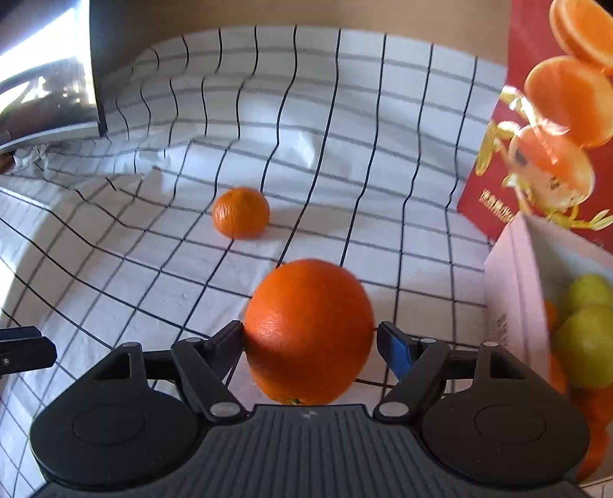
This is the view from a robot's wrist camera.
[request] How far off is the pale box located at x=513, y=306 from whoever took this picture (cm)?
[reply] 15.1 cm.
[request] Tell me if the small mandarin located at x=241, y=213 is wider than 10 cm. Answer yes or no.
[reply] No.
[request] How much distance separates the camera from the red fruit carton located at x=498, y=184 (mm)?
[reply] 217 mm.
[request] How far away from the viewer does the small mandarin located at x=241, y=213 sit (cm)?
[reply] 21.8 cm.
